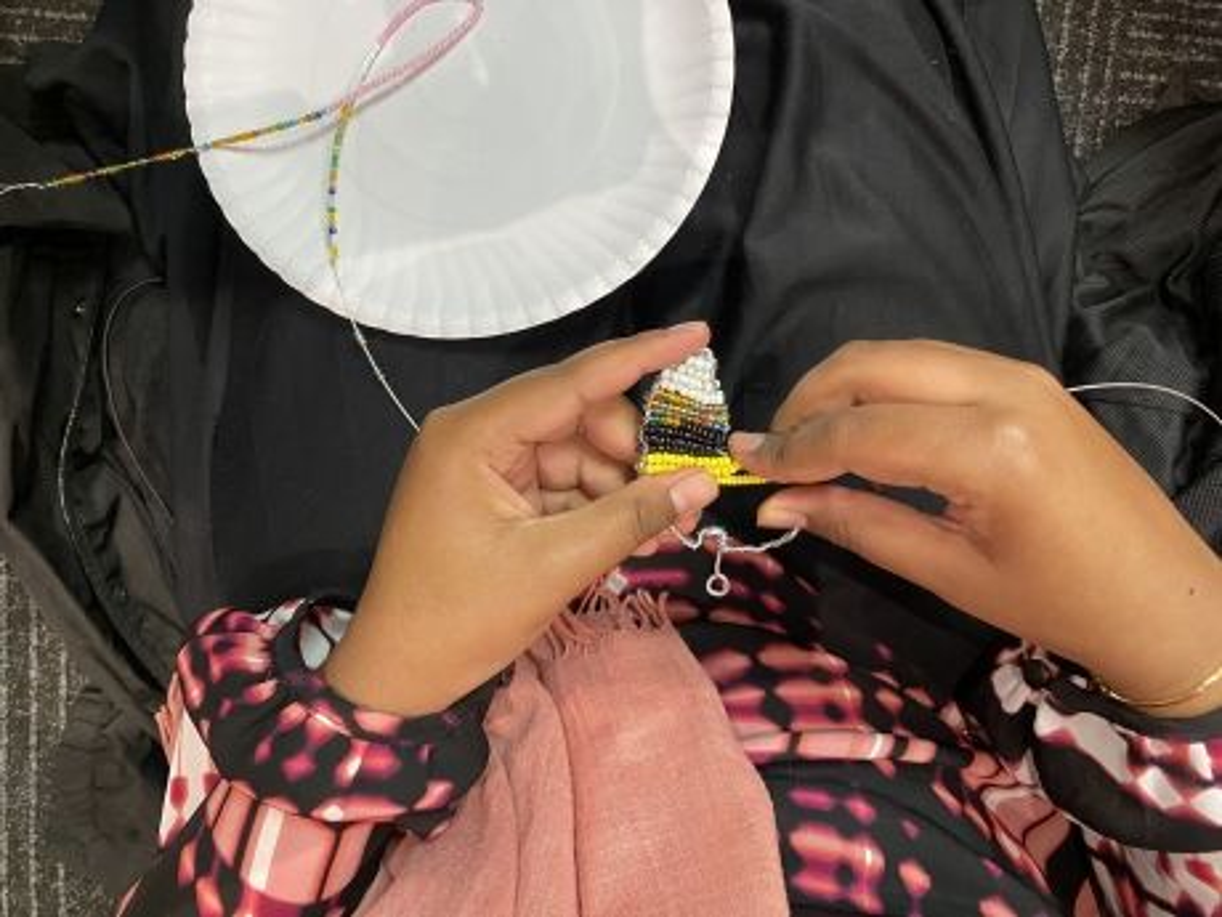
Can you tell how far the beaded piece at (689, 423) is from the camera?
64.7 cm
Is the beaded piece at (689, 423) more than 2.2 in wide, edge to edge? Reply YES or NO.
NO
